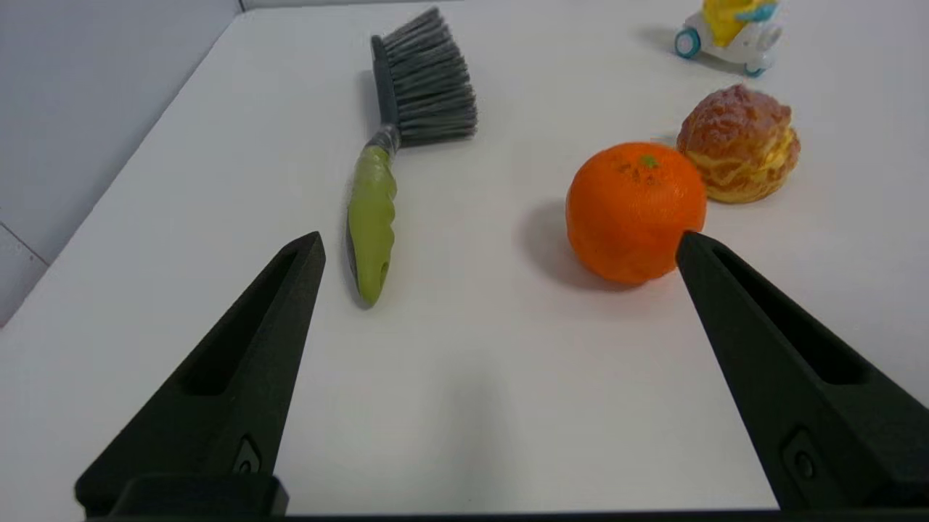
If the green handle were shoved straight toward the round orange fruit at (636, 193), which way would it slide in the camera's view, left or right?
right
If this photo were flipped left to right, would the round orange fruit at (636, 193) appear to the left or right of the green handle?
left
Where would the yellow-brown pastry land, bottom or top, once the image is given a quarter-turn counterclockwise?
top
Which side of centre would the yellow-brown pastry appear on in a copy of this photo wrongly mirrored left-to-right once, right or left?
left
